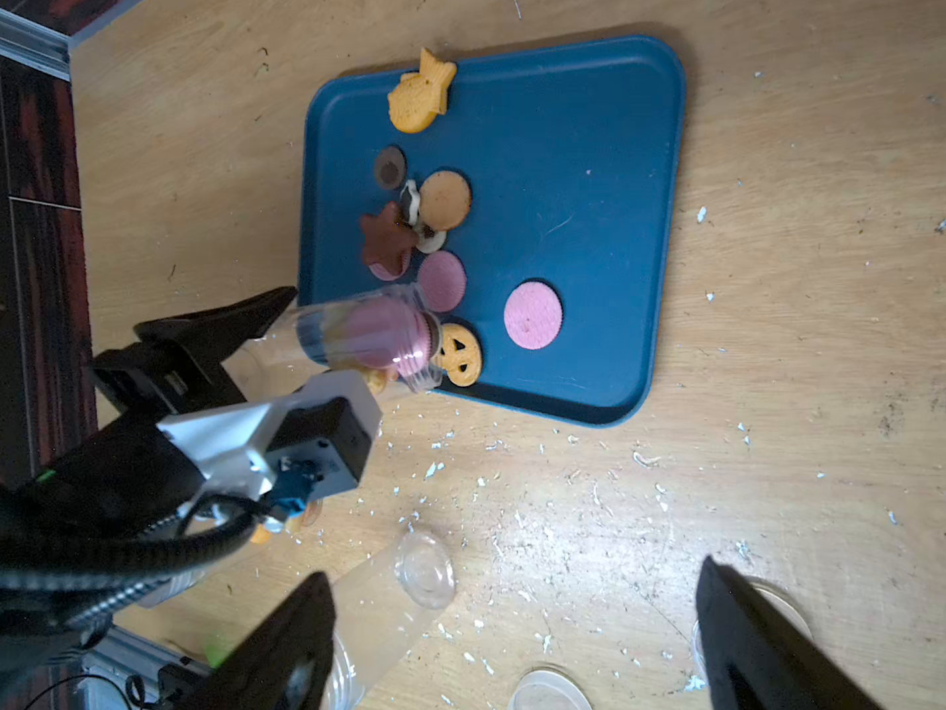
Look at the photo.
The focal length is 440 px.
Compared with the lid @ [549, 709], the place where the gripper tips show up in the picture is higher.
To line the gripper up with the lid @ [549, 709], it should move 3 centimetres right and 28 centimetres down.
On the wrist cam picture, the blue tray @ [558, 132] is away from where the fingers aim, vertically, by 7 centimetres up.
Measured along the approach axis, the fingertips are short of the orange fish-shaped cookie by 29 centimetres.
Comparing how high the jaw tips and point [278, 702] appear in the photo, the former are higher.
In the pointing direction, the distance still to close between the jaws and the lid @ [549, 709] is 11 centimetres.
